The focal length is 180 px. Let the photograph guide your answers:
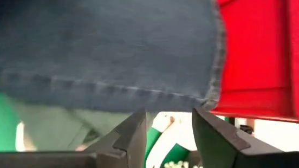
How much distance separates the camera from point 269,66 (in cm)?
19.1

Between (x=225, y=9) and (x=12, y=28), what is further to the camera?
(x=225, y=9)

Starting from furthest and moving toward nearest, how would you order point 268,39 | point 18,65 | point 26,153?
1. point 268,39
2. point 18,65
3. point 26,153

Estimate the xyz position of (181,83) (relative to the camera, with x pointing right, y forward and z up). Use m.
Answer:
(0.037, 0.200, 0.000)

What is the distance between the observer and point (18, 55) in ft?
0.479

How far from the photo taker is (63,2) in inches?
5.95

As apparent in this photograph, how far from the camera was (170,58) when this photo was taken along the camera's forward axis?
0.196 m

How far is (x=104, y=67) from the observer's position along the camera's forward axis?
0.163 m

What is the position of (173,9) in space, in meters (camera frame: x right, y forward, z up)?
(0.026, 0.194, 0.082)

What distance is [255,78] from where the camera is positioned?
205mm

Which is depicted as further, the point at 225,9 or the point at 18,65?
the point at 225,9

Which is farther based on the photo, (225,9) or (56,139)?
(225,9)

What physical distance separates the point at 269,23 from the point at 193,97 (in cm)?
11.7

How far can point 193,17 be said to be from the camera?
20.8cm

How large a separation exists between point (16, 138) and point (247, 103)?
0.267 metres

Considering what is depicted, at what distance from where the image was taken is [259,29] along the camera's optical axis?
0.203 m

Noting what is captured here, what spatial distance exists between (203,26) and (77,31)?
0.472ft

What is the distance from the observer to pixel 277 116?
183 millimetres

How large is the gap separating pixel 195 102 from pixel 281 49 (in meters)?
0.105

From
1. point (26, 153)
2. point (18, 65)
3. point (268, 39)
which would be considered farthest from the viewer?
point (268, 39)

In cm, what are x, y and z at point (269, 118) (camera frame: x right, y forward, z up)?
(13.7, 19.6, -4.0)

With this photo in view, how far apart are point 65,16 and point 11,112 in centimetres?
11.6

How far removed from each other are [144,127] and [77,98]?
0.097m
